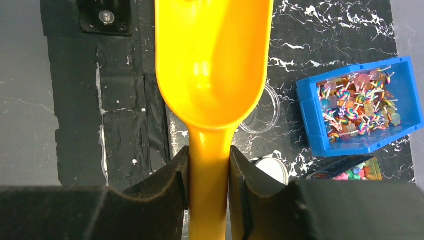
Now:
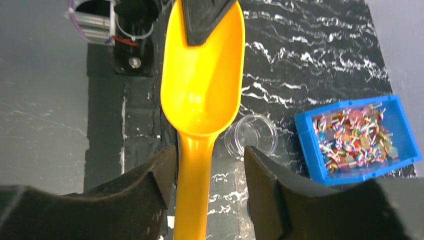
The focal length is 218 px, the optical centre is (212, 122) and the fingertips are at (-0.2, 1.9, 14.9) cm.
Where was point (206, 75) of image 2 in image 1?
[208, 37]
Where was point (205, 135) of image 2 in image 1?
[220, 127]
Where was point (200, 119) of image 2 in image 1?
[209, 102]
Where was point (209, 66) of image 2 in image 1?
[212, 23]
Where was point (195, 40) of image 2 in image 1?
out of view
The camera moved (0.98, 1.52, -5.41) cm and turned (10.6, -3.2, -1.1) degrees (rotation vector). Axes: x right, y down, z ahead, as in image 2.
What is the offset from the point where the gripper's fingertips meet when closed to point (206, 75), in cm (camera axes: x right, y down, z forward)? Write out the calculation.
In image 1: (208, 37)
Lens distortion: small
Corrected for the turn = (208, 37) rotated by (-10.6, 3.2, 1.1) degrees = (221, 81)
Disparity in x = 221 - 206 = 15 px
Pixels from centre = 221 - 212 = 9 px
Depth = (focal length * move right - pixels from centre * move ahead) / disparity = (218 * 0.98 - 9 * (-5.41)) / 15 = (213.64 - (-48.69)) / 15 = 262.33 / 15 = 17.5 cm
Right of the camera = (x - centre x) * depth / focal length = (206 - 212) * 17.5 / 218 = -0.5 cm
Down from the camera = (y - centre y) * depth / focal length = (75 - 122) * 17.5 / 218 = -3.8 cm
Offset = (right, down, depth) - fingertips = (-0.5, -3.8, 17.5) - (-0.2, 1.9, 14.9) = (-0.3, -5.7, 2.6) cm
If I closed now, would that point be between the fingertips? no
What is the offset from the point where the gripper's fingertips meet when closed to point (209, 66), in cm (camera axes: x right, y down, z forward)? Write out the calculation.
In image 1: (212, 23)
Lens distortion: small
Corrected for the turn = (212, 23) rotated by (-10.6, 3.2, 1.1) degrees = (225, 68)
Disparity in x = 225 - 209 = 16 px
Pixels from centre = 225 - 212 = 13 px
Depth = (focal length * move right - pixels from centre * move ahead) / disparity = (218 * 0.98 - 13 * (-5.41)) / 16 = (213.64 - (-70.33)) / 16 = 283.97 / 16 = 17.7 cm
Right of the camera = (x - centre x) * depth / focal length = (209 - 212) * 17.7 / 218 = -0.2 cm
Down from the camera = (y - centre y) * depth / focal length = (66 - 122) * 17.7 / 218 = -4.5 cm
Offset = (right, down, depth) - fingertips = (-0.2, -4.5, 17.7) - (-0.2, 1.9, 14.9) = (0.0, -6.4, 2.8) cm
If I closed now, would that point be between the fingertips? no
